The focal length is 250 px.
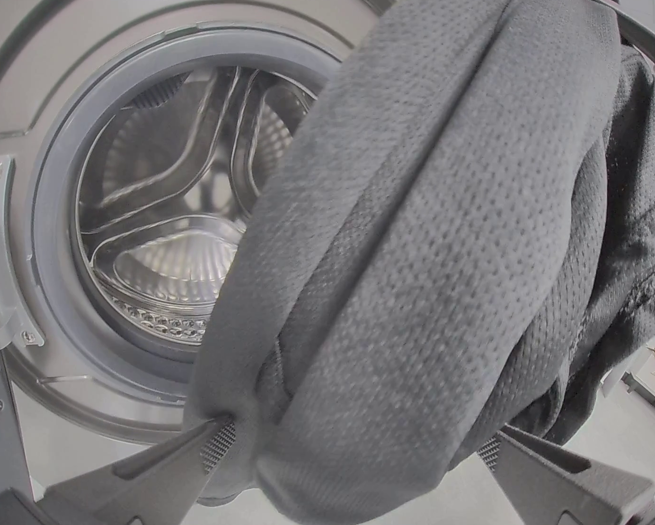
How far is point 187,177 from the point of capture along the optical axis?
0.372 m

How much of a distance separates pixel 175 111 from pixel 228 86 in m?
0.091

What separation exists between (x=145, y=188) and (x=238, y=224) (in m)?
0.178

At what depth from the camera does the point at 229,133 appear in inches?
14.91

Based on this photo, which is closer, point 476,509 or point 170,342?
point 170,342

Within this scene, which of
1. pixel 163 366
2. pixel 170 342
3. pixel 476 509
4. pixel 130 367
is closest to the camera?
pixel 130 367

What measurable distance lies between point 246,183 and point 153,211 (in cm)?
16.8

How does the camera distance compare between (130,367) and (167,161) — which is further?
(167,161)

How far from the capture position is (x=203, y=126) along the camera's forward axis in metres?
0.356

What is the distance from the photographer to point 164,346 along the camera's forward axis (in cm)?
23.4

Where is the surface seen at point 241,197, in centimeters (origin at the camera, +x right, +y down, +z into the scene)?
(-15.7, -12.0, 43.8)

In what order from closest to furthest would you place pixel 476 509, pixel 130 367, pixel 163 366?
pixel 130 367
pixel 163 366
pixel 476 509

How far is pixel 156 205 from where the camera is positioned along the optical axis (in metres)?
0.368

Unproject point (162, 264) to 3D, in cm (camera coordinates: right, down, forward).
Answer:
(-29.9, -0.3, 40.4)

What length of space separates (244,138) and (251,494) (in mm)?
651

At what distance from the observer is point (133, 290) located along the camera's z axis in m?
0.377

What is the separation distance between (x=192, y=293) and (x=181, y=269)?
0.053 metres

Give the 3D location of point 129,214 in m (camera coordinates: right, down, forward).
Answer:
(-0.331, -0.089, 0.352)

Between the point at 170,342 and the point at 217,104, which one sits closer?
the point at 170,342

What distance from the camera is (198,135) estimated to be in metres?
0.357

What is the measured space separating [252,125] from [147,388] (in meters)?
0.408

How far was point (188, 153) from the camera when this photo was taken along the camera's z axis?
1.175ft

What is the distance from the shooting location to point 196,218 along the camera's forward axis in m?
0.415
